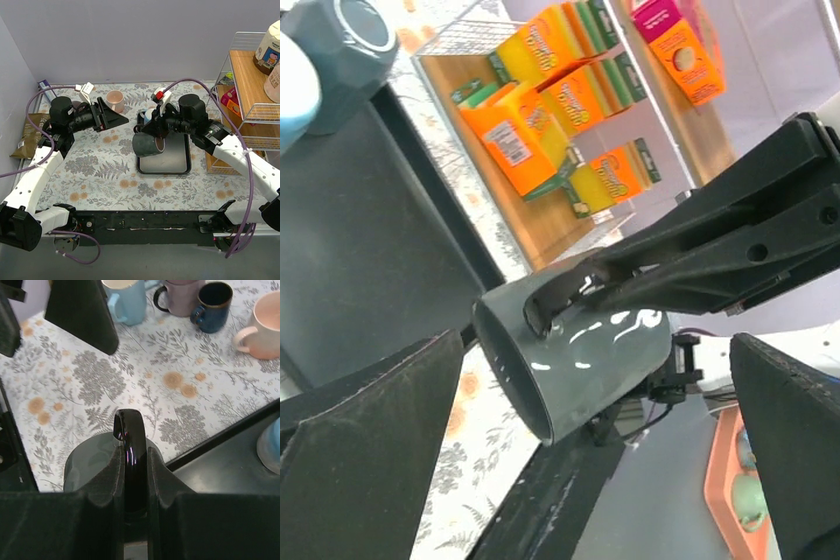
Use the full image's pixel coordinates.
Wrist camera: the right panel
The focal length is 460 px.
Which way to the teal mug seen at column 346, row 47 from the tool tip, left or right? left
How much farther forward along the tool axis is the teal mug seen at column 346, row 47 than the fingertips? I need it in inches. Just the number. 10.6
